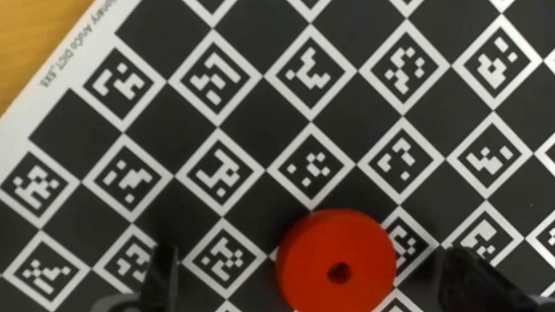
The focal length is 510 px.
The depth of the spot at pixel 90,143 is 5.8 in.
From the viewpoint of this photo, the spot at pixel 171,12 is 5.7 in away.
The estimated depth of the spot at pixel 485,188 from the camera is 6.7 in.
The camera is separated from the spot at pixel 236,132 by 6.1 in.
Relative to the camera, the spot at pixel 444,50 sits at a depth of 6.3 in.
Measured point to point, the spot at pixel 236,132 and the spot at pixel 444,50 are 2.6 in apart.
